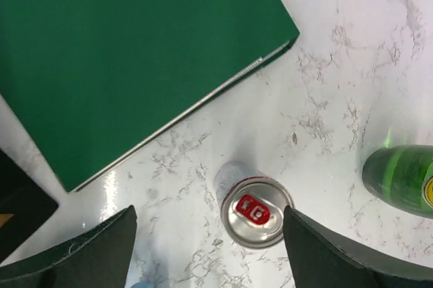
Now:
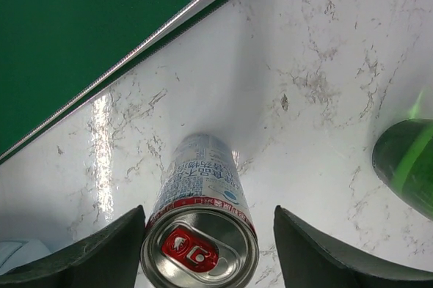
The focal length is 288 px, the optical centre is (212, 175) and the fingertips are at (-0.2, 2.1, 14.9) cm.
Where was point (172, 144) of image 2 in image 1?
[214, 169]
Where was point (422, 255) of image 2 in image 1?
[414, 258]
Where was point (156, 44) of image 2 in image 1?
[208, 100]
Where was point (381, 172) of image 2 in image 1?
[371, 187]
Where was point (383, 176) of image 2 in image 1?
[373, 190]
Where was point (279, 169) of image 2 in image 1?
[294, 187]
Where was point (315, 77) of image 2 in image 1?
[314, 120]
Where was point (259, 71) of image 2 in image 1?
[275, 117]
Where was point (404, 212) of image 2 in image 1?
[393, 221]
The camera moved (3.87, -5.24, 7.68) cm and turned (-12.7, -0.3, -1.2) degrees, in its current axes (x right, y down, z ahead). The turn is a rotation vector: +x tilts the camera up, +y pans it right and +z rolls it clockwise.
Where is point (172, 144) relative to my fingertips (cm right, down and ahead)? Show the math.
Match in image 1: (214, 169)
Lens distortion: small
With the camera's turn undone = (214, 169) rotated by (12.7, 0.3, 1.2) degrees = (216, 104)
Disparity in x = 216 - 172 = 44 px
Pixels from centre = 216 - 212 = 4 px
Depth = (focal length * move right - pixels from centre * move ahead) / disparity = (288 * 3.87 - 4 * 7.68) / 44 = (1114.56 - 30.72) / 44 = 1083.84 / 44 = 24.6 cm
Right of the camera = (x - centre x) * depth / focal length = (172 - 212) * 24.6 / 288 = -3.4 cm
Down from the camera = (y - centre y) * depth / focal length = (144 - 175) * 24.6 / 288 = -2.6 cm
From the fingertips = (right, down, depth) - fingertips = (-3.4, -2.6, 24.6) - (-0.2, 2.1, 14.9) = (-3.2, -4.7, 9.7) cm
If I closed now, would that point be between the fingertips? no
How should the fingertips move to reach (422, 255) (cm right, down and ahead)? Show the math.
Match in image 1: (414, 258)
Lens distortion: small
With the camera's turn undone = (414, 258) rotated by (12.7, 0.3, 1.2) degrees = (407, 196)
Disparity in y = 196 - 255 = -59 px
Pixels from centre = 196 - 175 = 21 px
Depth = (focal length * move down - pixels from centre * move ahead) / disparity = (288 * (-5.24) - 21 * 7.68) / (-59) = (-1509.12 - 161.28) / (-59) = -1670.4 / (-59) = 28.3 cm
Right of the camera: about 21.0 cm
Down from the camera: about 7.9 cm
From the fingertips = (right, down, depth) - fingertips = (21.0, 7.9, 28.3) - (-0.2, 2.1, 14.9) = (21.2, 5.8, 13.4) cm
If I closed now, would that point be between the fingertips? no
